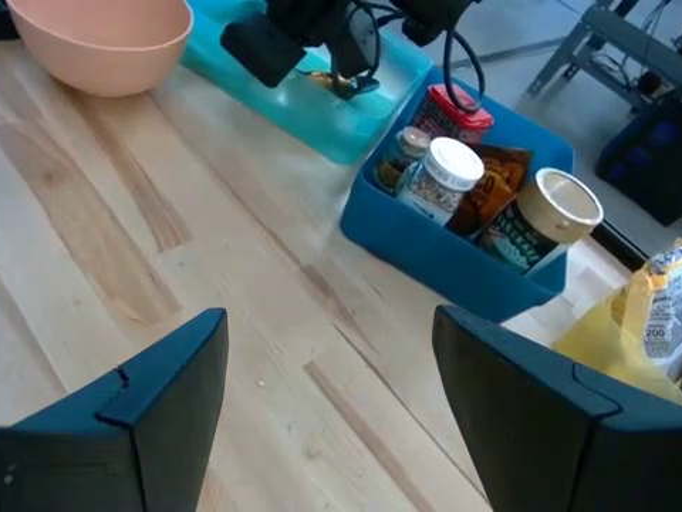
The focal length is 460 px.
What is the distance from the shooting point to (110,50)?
338mm

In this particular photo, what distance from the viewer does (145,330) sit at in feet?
0.96

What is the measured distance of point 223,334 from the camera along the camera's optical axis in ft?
0.33

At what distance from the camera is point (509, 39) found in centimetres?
342.3

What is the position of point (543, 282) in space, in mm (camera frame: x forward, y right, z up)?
(395, 165, -21)

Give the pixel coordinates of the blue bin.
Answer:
[469,199]

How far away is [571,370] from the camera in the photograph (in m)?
0.08

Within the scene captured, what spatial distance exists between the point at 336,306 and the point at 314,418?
0.302 ft

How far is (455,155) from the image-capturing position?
35.2 centimetres

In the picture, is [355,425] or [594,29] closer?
[355,425]

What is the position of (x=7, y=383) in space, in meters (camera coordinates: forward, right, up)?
(0.244, -0.188, -0.072)

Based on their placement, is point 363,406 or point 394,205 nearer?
point 363,406

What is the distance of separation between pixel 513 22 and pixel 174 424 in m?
4.29

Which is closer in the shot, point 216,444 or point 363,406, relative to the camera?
point 216,444

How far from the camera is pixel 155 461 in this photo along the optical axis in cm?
6.3

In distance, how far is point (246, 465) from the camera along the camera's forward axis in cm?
26.9

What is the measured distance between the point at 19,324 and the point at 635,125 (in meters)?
2.84

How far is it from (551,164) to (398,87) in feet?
0.65
